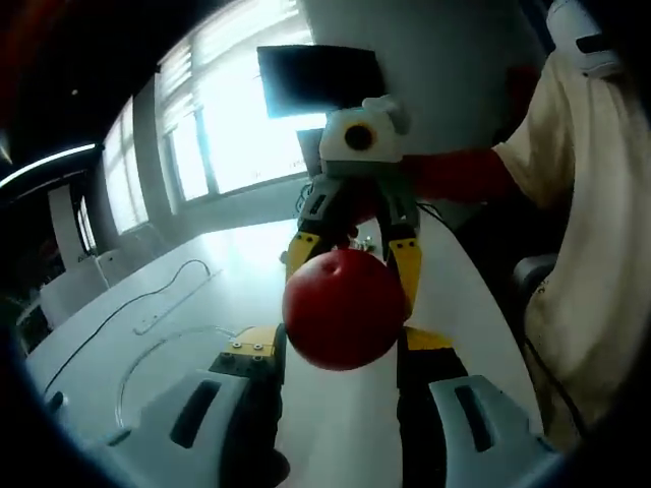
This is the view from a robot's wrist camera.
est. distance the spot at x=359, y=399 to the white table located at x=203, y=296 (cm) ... 37.8
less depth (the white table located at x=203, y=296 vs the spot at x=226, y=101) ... white table located at x=203, y=296
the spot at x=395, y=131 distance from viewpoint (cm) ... 16.7
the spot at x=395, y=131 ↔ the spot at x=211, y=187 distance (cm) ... 182.5
